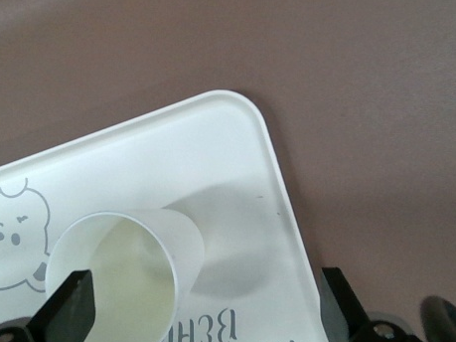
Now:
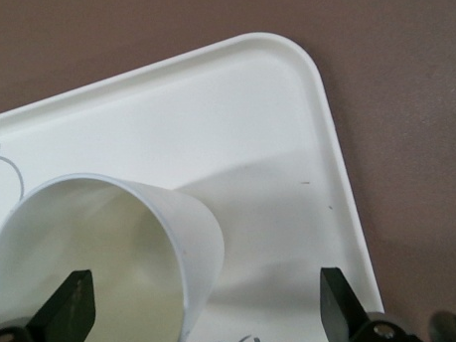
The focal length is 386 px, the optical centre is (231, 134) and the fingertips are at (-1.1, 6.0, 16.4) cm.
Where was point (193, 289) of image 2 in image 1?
[181, 279]
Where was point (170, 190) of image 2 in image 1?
[161, 208]
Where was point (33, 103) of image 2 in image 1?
[50, 149]
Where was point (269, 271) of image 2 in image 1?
[238, 262]
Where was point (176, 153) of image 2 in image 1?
[164, 179]
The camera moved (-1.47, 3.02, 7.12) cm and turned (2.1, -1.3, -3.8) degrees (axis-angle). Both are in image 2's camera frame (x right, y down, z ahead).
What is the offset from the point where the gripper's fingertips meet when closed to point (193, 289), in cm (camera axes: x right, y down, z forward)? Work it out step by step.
Same point in image 1: (181, 279)
Lens distortion: small
Corrected for the turn = (181, 279) rotated by (-2.1, 1.3, 3.8) degrees = (179, 291)
Parallax in x = 179 - 193 = -14 px
Pixels from centre = 179 - 231 = -52 px
Depth = (focal length · move right - pixels from centre · move ahead) / parallax = (386 · (-1.47) - (-52) · 7.12) / (-14) = (-567.42 - (-370.24)) / (-14) = -197.18 / (-14) = 14.1 cm
Right of the camera = (x - centre x) · depth / focal length = (193 - 231) · 14.1 / 386 = -1.4 cm
Down from the camera = (y - centre y) · depth / focal length = (289 - 134) · 14.1 / 386 = 5.7 cm
From the fingertips = (right, down, depth) - fingertips = (-1.4, 5.7, 14.1) - (-1.1, 6.0, 16.4) = (-0.3, -0.3, -2.3) cm
Would the fingertips close on that exact spot? yes
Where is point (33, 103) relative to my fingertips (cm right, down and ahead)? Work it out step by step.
Same point in image 1: (50, 149)
Lens distortion: small
Corrected for the turn = (50, 149) rotated by (-2.1, 1.3, 3.8) degrees = (59, 151)
Parallax in y = 151 - 103 = 48 px
Pixels from centre = 151 - 134 = 17 px
Depth = (focal length · move down - pixels from centre · move ahead) / parallax = (386 · 3.02 - 17 · 7.12) / 48 = (1165.72 - 121.04) / 48 = 1044.68 / 48 = 21.8 cm
Right of the camera ≈ -11.3 cm
Down from the camera ≈ -1.8 cm
From the fingertips = (right, down, depth) - fingertips = (-11.3, -1.8, 21.8) - (-1.1, 6.0, 16.4) = (-10.2, -7.8, 5.4) cm
Would the fingertips close on that exact spot? no
